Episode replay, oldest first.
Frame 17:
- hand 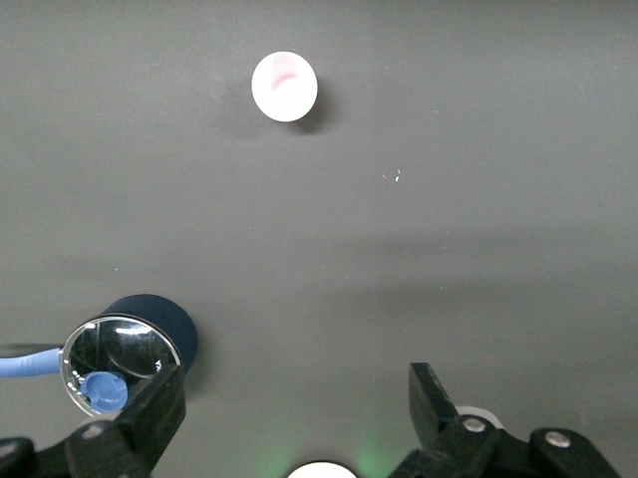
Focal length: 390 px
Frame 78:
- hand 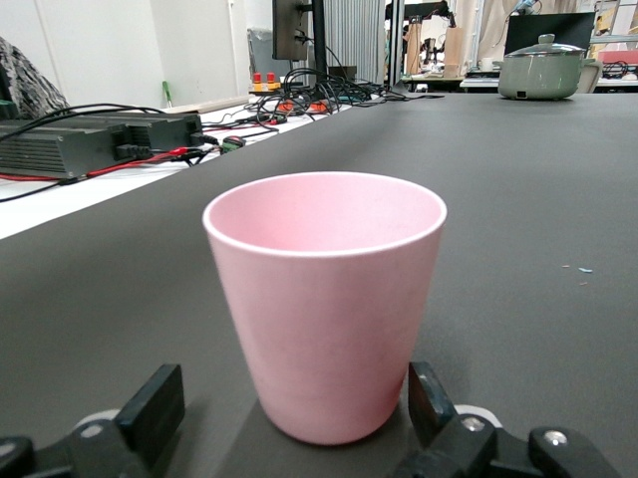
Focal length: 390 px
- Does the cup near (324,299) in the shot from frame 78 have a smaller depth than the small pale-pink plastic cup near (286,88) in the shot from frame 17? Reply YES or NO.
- YES.
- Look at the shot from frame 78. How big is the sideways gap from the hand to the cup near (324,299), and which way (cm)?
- 1.1 cm to the right.
